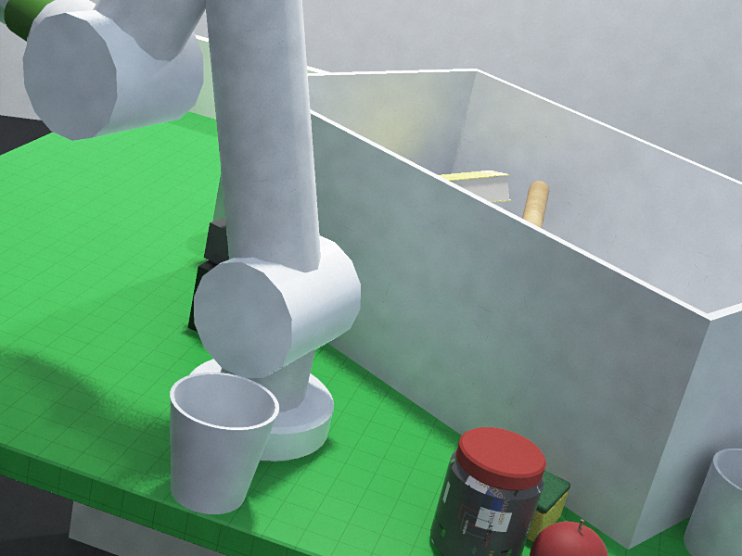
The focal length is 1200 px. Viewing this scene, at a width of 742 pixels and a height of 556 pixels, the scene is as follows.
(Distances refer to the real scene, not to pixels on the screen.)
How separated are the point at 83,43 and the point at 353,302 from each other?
0.311m

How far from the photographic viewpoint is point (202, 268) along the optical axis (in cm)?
118.1

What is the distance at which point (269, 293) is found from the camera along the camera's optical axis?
3.143 feet

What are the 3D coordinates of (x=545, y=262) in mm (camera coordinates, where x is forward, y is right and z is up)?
(1031, 151, 13)

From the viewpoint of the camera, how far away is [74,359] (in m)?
1.107

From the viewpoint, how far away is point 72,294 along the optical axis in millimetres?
1225

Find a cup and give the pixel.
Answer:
(216, 451)

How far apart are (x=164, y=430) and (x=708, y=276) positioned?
0.665 m

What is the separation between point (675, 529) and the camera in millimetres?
1057

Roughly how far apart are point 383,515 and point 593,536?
0.172 meters

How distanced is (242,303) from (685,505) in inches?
17.11

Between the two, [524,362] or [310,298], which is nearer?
[310,298]

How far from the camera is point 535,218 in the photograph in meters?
1.385

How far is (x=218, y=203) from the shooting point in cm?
134.3

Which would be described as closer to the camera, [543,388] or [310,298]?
[310,298]

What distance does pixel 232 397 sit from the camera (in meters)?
0.968

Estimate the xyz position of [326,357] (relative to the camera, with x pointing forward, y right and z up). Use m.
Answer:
(1.216, -0.046, -0.081)

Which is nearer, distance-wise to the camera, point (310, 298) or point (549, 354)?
point (310, 298)
